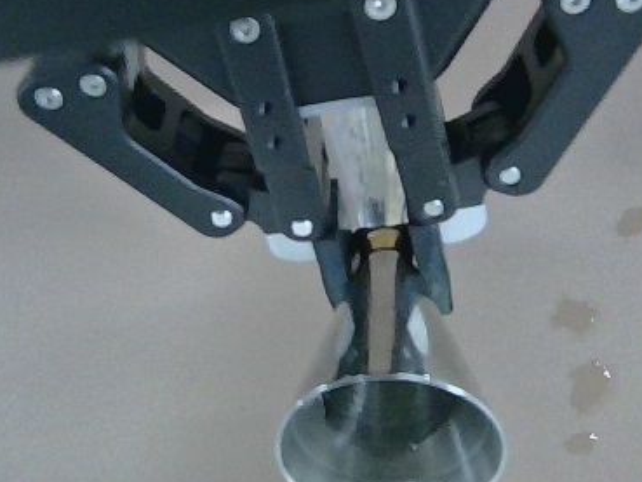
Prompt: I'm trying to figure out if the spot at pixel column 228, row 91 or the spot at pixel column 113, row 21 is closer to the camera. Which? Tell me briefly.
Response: The spot at pixel column 113, row 21.

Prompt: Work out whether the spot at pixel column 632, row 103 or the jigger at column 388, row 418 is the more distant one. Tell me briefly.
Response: That would be the spot at pixel column 632, row 103.

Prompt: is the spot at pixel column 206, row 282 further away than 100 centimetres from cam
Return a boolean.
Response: False

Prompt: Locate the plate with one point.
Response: I don't see a plate.

